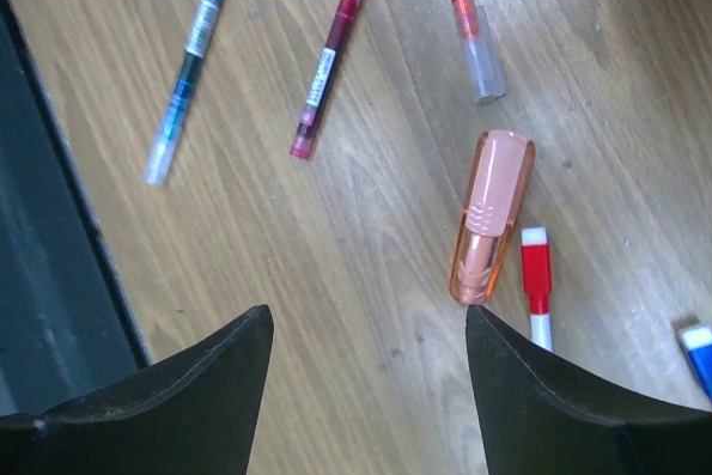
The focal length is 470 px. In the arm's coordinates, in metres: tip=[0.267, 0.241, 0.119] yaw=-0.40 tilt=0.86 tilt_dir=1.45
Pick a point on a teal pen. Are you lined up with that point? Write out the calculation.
Teal pen: at (211, 1)
Spot straight below the gripper: (433, 281)
Gap right in the image ≈ -0.125 m
Gap up in the image ≈ 0.157 m
Image right, in the arm's axes = (cos(yaw), sin(yaw)) = (cos(-0.40), sin(-0.40)) = (0.921, -0.389)
Image up, in the arm's axes = (-sin(yaw), cos(yaw)) = (0.389, 0.921)
Move = gap right × image right + gap up × image up = -0.125 × (0.921, -0.389) + 0.157 × (0.389, 0.921) = (-0.054, 0.193) m
Target = tip + move = (0.267, 0.241) + (-0.054, 0.193) = (0.213, 0.434) m
Distance to move = √((-0.054)² + 0.193²) = 0.200 m
Lined up (within 0.02 m)? 0.200 ≥ 0.02, so no
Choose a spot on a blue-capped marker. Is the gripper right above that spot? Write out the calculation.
Blue-capped marker: at (698, 339)
Spot straight below the gripper: (433, 281)
Gap right in the image ≈ 0.119 m
Gap up in the image ≈ -0.021 m
Image right, in the arm's axes = (cos(yaw), sin(yaw)) = (cos(-0.40), sin(-0.40)) = (0.921, -0.389)
Image up, in the arm's axes = (-sin(yaw), cos(yaw)) = (0.389, 0.921)
Move = gap right × image right + gap up × image up = 0.119 × (0.921, -0.389) + (-0.021) × (0.389, 0.921) = (0.101, -0.066) m
Target = tip + move = (0.267, 0.241) + (0.101, -0.066) = (0.368, 0.175) m
Distance to move = √(0.101² + (-0.066)²) = 0.121 m
Lined up (within 0.02 m)? 0.121 ≥ 0.02, so no
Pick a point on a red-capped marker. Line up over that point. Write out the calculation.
Red-capped marker: at (535, 251)
Spot straight below the gripper: (433, 281)
Gap right in the image ≈ 0.051 m
Gap up in the image ≈ 0.016 m
Image right, in the arm's axes = (cos(yaw), sin(yaw)) = (cos(-0.40), sin(-0.40)) = (0.921, -0.389)
Image up, in the arm's axes = (-sin(yaw), cos(yaw)) = (0.389, 0.921)
Move = gap right × image right + gap up × image up = 0.051 × (0.921, -0.389) + 0.016 × (0.389, 0.921) = (0.053, -0.005) m
Target = tip + move = (0.267, 0.241) + (0.053, -0.005) = (0.320, 0.236) m
Distance to move = √(0.053² + (-0.005)²) = 0.053 m
Already lined up (within 0.02 m)? 0.053 ≥ 0.02, so no
